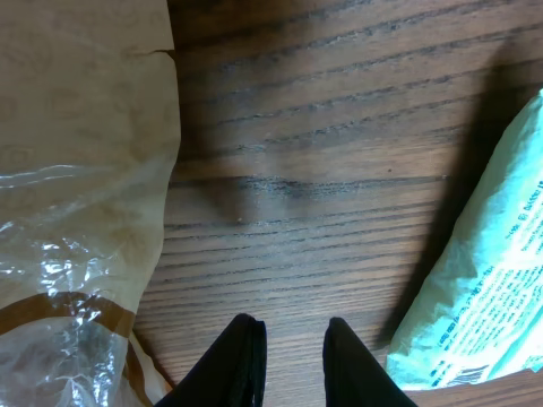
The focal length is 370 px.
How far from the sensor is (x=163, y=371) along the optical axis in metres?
0.149

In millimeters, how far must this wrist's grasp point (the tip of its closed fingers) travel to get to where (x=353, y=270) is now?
35

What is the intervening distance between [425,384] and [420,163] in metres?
0.088

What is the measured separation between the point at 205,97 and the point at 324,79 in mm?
26

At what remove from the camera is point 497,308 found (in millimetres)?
104

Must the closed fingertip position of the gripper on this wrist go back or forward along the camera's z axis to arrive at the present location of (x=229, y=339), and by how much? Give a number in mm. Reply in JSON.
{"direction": "back", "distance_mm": 17}

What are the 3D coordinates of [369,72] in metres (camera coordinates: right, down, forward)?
(0.021, -0.028, 0.078)

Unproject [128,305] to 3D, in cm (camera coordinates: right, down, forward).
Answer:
(-3.7, 2.6, 9.6)

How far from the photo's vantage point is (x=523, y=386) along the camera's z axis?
7.48 inches

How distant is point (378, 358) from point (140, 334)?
0.099 m

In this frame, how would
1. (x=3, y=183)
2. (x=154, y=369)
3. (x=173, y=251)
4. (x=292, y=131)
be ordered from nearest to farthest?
(x=3, y=183), (x=292, y=131), (x=173, y=251), (x=154, y=369)

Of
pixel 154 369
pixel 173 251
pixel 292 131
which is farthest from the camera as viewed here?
pixel 154 369

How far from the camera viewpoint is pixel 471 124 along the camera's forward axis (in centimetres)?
8.8

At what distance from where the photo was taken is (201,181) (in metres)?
0.093

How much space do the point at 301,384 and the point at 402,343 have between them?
0.061 m

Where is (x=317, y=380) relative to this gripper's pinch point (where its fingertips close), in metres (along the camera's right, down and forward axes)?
(0.017, 0.047, 0.071)

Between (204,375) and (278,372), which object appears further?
(278,372)

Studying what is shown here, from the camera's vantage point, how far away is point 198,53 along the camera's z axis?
0.242 ft

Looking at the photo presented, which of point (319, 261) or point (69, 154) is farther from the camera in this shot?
point (319, 261)

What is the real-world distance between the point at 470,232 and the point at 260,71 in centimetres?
6.6

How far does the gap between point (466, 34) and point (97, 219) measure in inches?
3.39

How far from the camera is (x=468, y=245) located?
9.4 cm

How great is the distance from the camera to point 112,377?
0.099 m

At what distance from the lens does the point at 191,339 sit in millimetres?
137

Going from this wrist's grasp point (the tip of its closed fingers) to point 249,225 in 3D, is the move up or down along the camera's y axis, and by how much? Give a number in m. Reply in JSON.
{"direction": "up", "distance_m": 0.028}

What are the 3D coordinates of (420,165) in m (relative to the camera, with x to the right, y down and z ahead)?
(0.039, -0.010, 0.094)
